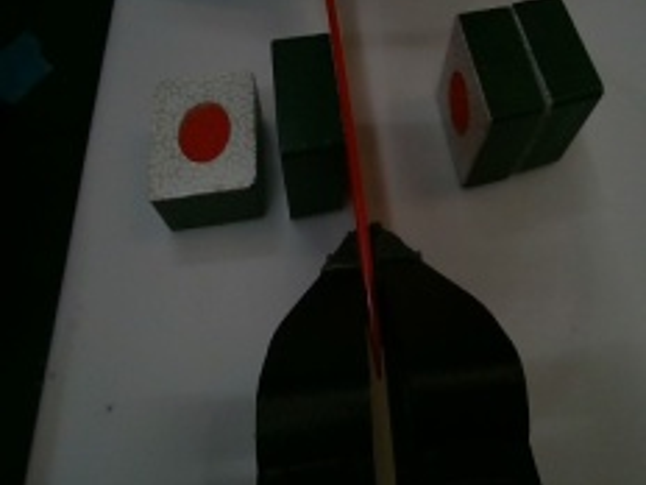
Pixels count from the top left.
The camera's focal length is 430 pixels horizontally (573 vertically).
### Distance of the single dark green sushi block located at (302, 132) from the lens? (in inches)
approximately 4.9 inches

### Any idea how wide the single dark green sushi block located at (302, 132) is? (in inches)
approximately 0.7 inches

